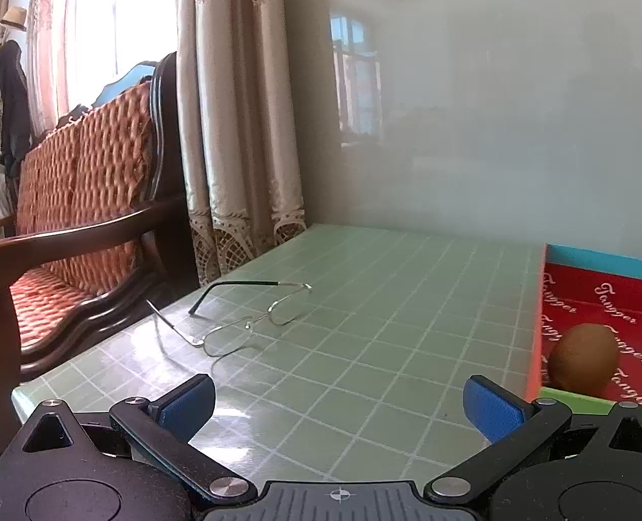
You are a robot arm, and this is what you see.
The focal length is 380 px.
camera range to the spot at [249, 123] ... 24.6 inches
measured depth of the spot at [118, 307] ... 25.8 inches
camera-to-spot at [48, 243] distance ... 18.9 inches
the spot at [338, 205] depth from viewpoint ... 26.7 inches
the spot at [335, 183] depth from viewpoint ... 26.2 inches
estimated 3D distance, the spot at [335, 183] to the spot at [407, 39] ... 11.2 inches
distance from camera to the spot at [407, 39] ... 20.1 inches
